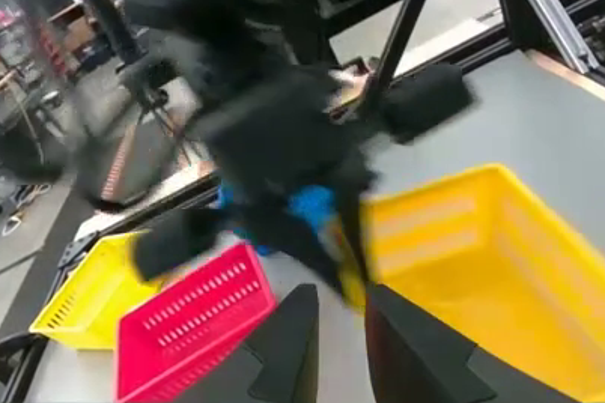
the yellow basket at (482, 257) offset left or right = 14.1 cm right
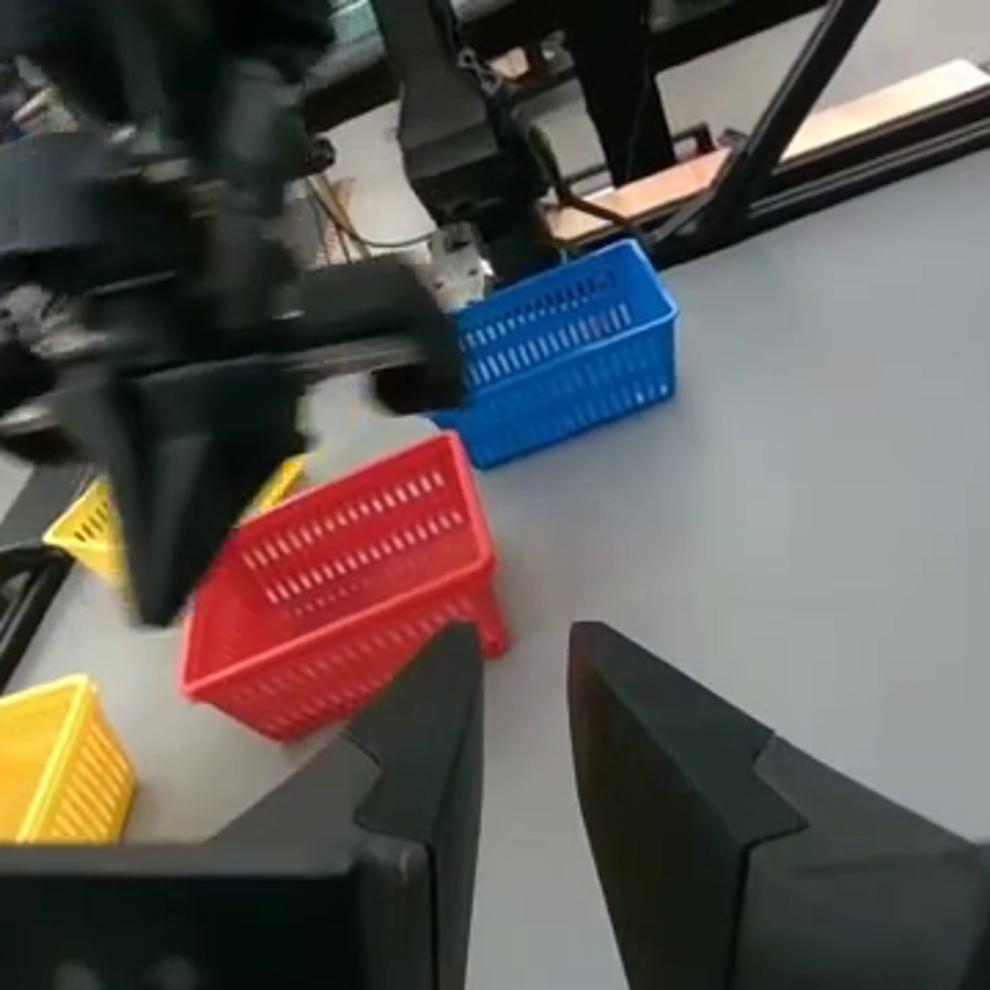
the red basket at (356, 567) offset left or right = 6.3 cm left
